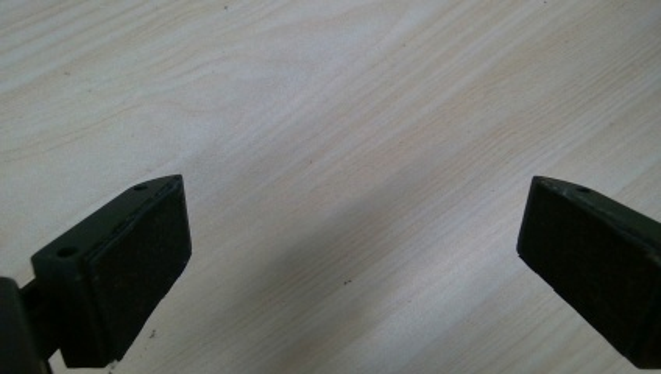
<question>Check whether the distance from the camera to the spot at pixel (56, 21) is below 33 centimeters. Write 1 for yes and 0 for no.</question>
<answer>1</answer>
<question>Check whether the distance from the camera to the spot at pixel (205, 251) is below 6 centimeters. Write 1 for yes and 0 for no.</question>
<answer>0</answer>
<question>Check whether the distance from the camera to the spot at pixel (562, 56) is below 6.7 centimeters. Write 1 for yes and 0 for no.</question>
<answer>0</answer>
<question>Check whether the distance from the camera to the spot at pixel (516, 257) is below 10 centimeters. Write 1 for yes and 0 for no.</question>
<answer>0</answer>
